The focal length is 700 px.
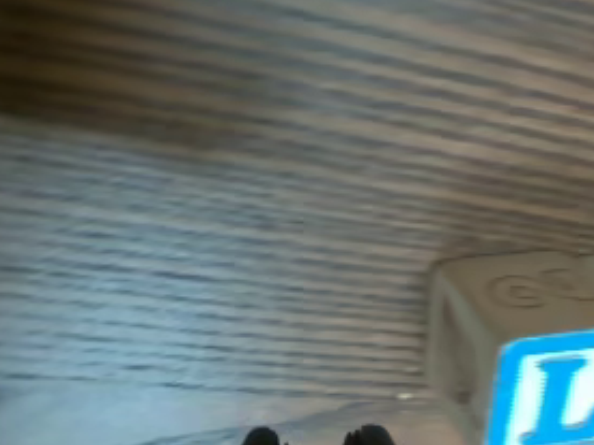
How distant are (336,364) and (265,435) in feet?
0.19

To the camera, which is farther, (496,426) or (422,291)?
(422,291)

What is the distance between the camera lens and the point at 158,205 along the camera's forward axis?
0.12 metres

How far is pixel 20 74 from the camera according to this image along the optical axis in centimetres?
11.1

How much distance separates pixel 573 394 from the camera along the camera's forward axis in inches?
4.85

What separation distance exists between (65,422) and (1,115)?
0.206ft

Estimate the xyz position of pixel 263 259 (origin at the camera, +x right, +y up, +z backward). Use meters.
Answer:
(-0.006, -0.007, -0.134)

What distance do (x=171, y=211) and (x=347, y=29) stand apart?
1.75 inches

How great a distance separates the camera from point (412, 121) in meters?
0.13

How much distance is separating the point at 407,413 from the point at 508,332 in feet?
0.16

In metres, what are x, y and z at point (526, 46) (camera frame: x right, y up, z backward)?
(0.042, 0.032, -0.127)

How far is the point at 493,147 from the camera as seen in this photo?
0.13m

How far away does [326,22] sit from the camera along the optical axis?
0.387ft

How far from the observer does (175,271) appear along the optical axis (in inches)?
5.14

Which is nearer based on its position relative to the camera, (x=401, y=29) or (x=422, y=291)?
(x=401, y=29)

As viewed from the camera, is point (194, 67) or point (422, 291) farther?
point (422, 291)

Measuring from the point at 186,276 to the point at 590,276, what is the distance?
0.08 metres

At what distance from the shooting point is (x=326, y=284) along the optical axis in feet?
0.46

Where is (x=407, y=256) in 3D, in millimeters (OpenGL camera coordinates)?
(22, -7, -140)

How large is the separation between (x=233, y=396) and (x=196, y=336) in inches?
0.67

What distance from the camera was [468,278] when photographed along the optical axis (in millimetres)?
135
